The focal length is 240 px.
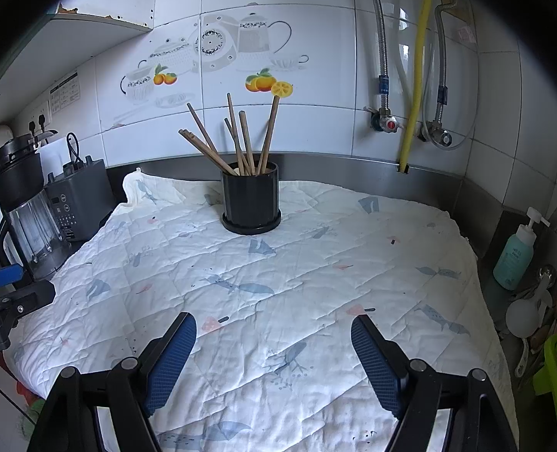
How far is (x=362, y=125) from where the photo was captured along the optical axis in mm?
466

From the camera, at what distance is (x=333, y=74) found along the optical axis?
417 millimetres

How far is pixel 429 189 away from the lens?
48.6 centimetres

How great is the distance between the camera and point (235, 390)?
18.1cm

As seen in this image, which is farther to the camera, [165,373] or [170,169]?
[170,169]

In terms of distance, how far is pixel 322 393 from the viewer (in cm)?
17.9

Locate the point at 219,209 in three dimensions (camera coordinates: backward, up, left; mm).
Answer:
(-510, 38, 130)

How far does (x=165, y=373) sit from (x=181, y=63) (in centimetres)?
58.3

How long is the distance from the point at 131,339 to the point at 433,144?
0.652 metres

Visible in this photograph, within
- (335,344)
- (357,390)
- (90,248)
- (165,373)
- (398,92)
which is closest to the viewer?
(165,373)

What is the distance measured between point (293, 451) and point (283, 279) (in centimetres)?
22.4

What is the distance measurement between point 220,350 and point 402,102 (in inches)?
22.50

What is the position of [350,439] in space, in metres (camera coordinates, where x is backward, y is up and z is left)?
(-0.131, -0.179, -0.065)

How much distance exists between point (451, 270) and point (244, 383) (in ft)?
1.212

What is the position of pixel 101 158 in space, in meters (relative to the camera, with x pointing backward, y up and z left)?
(-0.538, 0.220, 0.521)

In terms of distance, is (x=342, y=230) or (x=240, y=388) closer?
(x=240, y=388)

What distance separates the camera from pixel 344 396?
17.4cm

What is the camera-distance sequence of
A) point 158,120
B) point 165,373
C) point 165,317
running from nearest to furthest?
point 165,373
point 165,317
point 158,120

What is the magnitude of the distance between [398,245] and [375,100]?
0.314 metres

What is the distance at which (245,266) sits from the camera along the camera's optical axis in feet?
1.141

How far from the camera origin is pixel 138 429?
35mm

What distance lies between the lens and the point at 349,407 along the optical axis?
6.35 inches

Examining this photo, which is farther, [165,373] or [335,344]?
[335,344]
